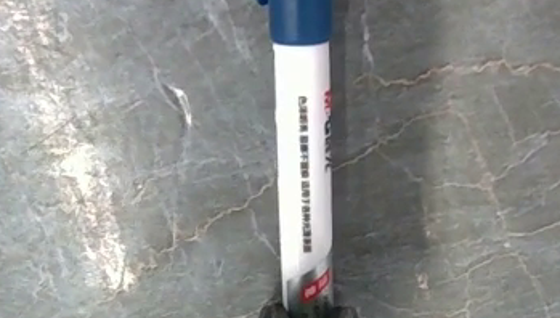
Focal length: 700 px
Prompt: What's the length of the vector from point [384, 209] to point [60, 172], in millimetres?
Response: 66

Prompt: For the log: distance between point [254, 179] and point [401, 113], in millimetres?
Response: 32

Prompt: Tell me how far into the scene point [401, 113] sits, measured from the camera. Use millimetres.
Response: 135

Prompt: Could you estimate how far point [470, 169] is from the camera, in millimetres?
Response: 138

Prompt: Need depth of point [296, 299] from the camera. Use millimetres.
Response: 133

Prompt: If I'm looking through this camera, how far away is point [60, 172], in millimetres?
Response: 142

